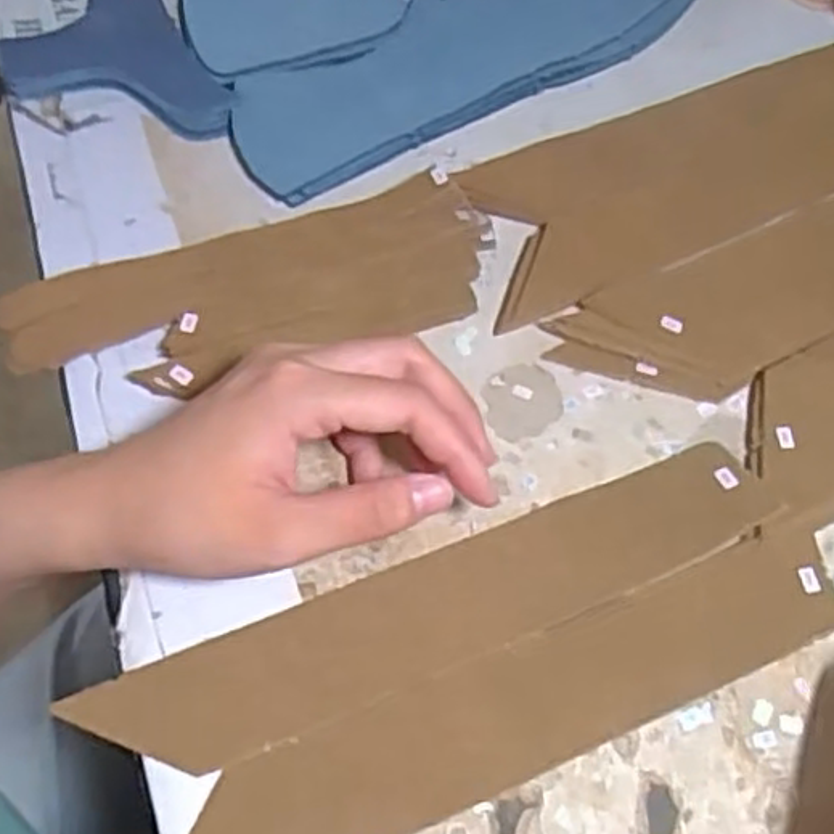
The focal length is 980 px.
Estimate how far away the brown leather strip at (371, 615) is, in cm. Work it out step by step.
Edges: (116, 743), (758, 488)
Actual span ≈ 23.2 cm
Span in the image = sqrt((758 - 116)^2 + (743 - 488)^2) = 691 px
Depth = focal length * actual span / span in the image = 980 * 23.2 / 691 = 32.9 cm
